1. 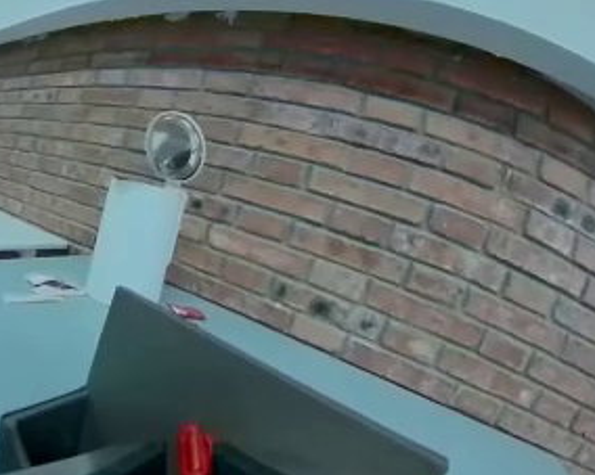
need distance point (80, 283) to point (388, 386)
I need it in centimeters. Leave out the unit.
61.4
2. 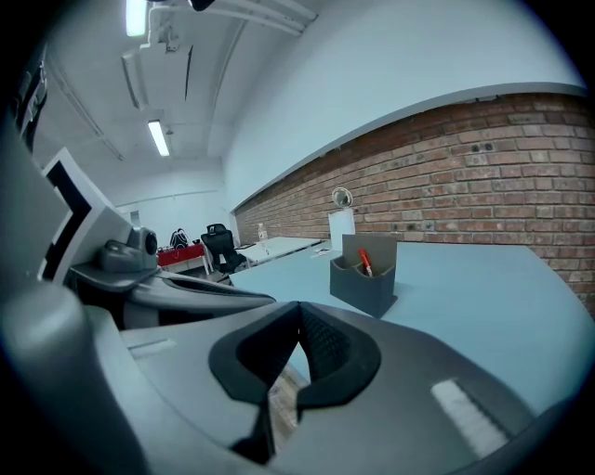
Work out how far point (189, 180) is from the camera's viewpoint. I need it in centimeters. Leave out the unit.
310.3
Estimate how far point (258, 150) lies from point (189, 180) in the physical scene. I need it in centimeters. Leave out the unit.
290.3
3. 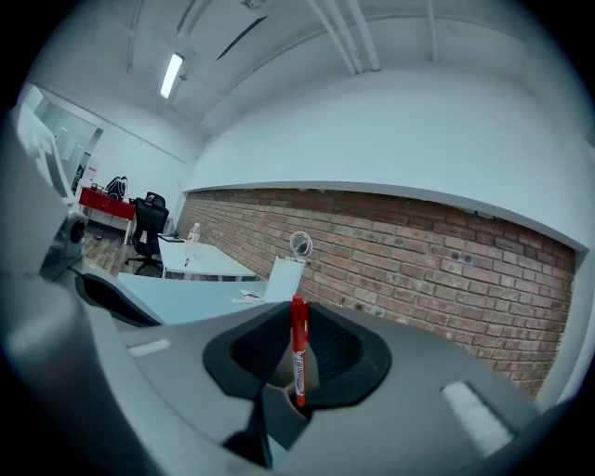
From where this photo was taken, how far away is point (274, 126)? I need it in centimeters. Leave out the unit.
118.9
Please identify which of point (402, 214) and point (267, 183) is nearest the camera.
point (402, 214)
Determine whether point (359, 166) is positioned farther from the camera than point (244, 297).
yes
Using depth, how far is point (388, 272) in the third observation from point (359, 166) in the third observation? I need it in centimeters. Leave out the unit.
52.9
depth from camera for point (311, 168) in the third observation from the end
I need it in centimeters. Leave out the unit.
65.9
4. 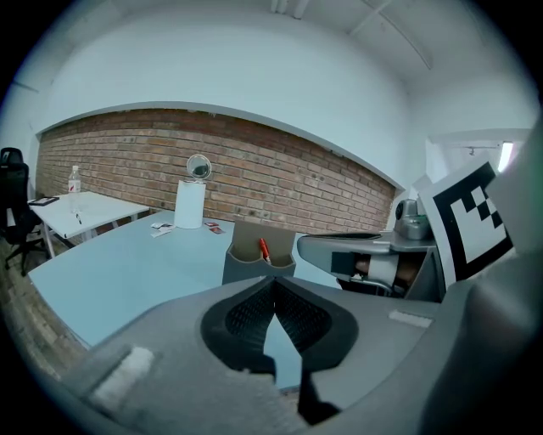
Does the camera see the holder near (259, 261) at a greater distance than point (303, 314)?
yes
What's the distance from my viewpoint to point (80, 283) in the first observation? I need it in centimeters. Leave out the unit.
47.5
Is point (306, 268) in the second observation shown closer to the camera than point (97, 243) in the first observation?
no
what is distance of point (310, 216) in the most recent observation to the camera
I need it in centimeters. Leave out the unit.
92.8
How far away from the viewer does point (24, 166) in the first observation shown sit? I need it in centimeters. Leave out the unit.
80.2
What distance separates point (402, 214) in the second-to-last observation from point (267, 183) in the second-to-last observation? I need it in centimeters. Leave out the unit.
91.1
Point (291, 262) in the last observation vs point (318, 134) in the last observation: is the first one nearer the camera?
yes
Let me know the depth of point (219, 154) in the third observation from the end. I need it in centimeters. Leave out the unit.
333.3
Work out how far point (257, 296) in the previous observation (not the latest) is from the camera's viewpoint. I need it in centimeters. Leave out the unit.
59.7
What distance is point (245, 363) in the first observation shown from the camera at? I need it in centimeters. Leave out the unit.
11.7
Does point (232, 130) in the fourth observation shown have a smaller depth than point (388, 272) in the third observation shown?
no
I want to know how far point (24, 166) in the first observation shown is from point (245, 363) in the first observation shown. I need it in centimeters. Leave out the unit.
115.3
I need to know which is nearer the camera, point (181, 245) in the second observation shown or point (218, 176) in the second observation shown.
point (181, 245) in the second observation shown
